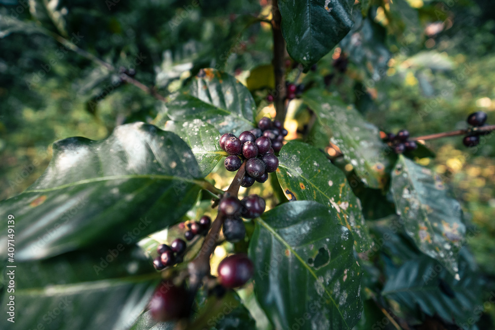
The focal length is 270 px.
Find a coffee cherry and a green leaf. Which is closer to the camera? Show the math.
Coffee cherry: at (168, 302), depth ≈ 9.4 cm
Green leaf: at (428, 212), depth ≈ 23.0 cm
Compare the depths: 9.4 < 23.0
Answer: coffee cherry
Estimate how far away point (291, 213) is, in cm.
13.5
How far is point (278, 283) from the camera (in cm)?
11.9
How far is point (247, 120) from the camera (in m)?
0.210
